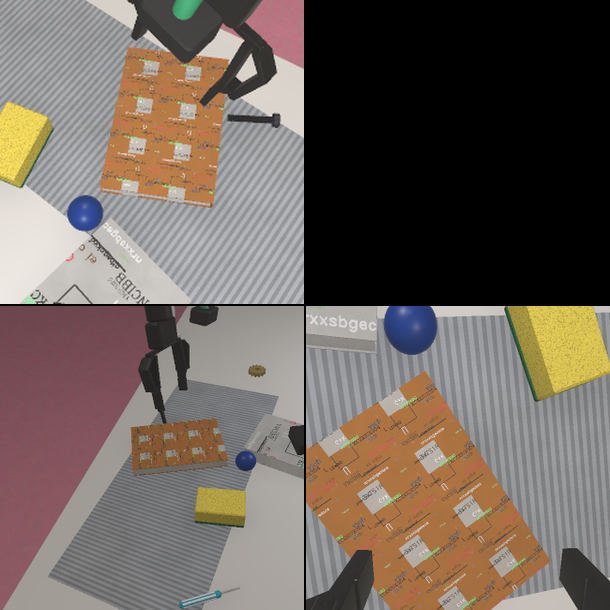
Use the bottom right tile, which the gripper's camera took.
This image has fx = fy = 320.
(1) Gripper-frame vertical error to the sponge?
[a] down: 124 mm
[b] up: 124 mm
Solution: b
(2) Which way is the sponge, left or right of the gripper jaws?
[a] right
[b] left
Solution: a
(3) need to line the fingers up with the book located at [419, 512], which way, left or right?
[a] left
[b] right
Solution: a
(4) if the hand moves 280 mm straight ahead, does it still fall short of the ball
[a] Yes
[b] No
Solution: b
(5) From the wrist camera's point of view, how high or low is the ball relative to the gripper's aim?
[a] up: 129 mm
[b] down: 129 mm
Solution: a
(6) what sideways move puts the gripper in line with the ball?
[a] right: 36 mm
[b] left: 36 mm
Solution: b
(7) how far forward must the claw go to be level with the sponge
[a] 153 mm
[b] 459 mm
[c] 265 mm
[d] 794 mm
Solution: a
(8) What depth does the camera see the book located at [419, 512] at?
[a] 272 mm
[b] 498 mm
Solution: a
